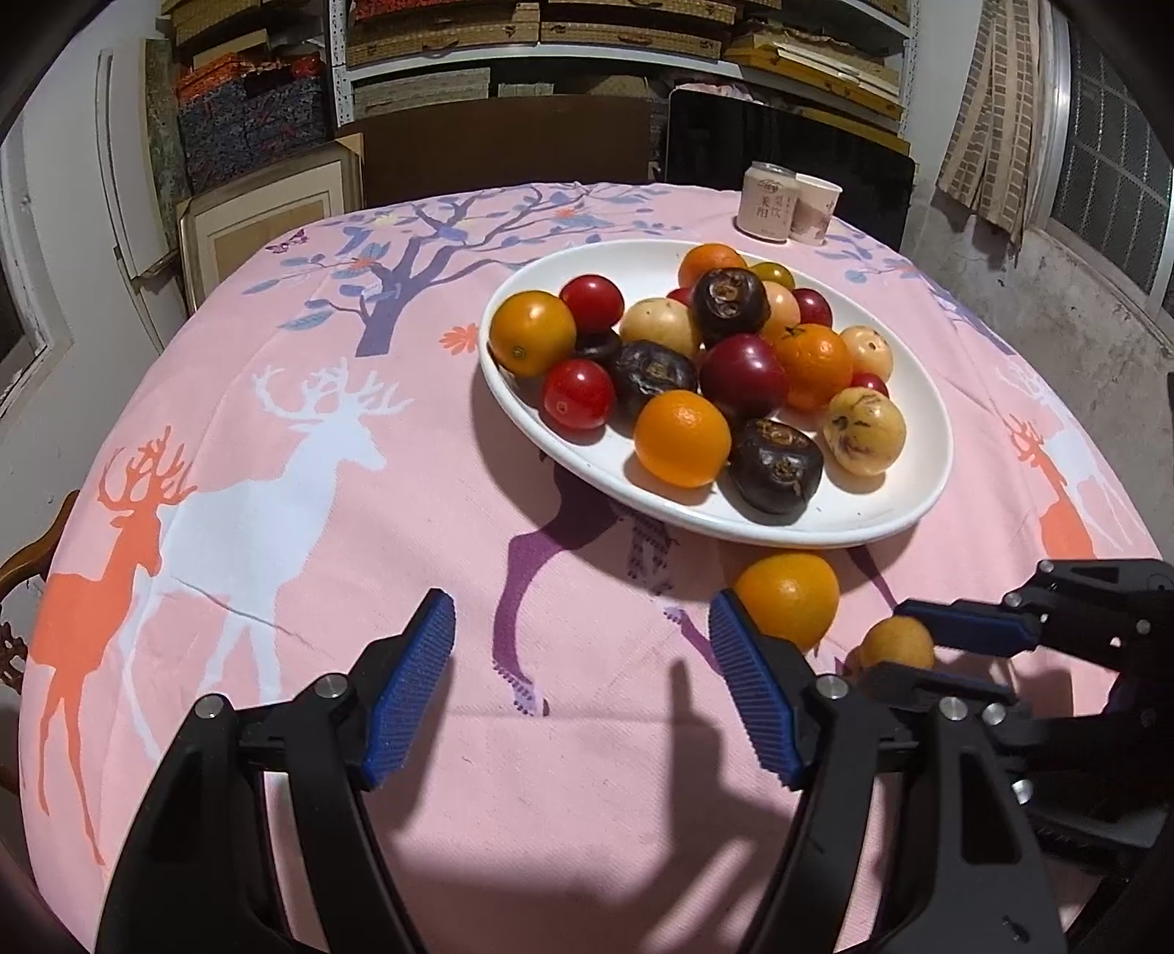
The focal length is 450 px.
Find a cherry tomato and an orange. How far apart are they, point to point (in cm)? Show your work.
Cherry tomato: pixel (577, 389), depth ≈ 17.6 cm
Orange: pixel (682, 435), depth ≈ 15.8 cm
Gap across the image ≈ 4.3 cm
Depth gap = 17.6 - 15.8 = 1.8 cm
Total distance = √(gap across the image² + depth gap²) = √(4.3² + 1.8²) = 4.7 cm
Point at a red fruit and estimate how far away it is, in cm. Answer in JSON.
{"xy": [743, 379], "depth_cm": 18.1}
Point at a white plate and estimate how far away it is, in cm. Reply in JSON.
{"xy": [850, 511], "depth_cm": 16.9}
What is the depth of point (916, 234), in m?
1.19
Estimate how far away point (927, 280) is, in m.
0.41
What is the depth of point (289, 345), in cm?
25.3
